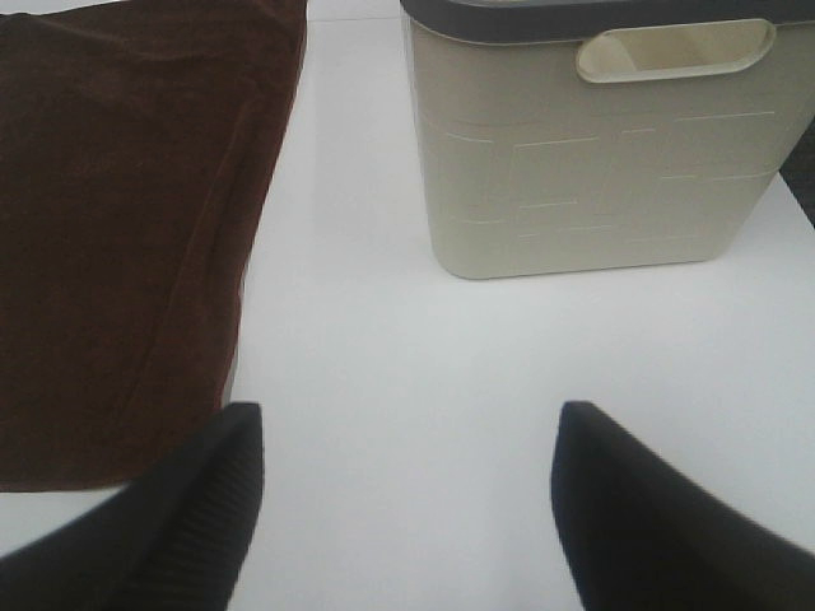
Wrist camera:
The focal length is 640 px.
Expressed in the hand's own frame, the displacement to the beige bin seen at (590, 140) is 10.7 centimeters right, 2.0 centimeters up and 25.7 centimeters forward.
